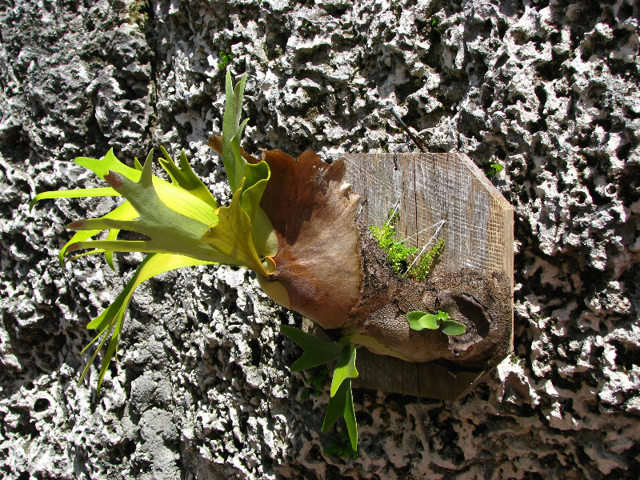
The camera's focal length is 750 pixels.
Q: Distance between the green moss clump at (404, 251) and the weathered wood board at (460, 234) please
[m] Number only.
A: 0.061
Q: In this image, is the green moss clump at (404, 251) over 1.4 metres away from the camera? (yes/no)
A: No
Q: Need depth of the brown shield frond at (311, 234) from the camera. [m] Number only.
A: 0.721
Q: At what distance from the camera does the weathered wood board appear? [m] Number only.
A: 0.779
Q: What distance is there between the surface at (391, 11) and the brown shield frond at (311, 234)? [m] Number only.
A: 0.372
